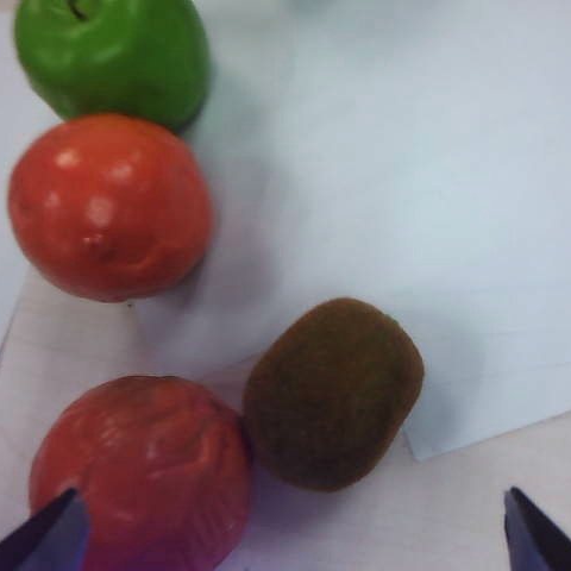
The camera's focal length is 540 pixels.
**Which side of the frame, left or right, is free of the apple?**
Right

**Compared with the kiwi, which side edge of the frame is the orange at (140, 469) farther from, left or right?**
Right

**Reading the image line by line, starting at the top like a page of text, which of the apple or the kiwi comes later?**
The kiwi

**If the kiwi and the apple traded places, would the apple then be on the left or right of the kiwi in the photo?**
Right

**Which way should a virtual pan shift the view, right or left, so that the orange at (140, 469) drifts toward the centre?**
Left

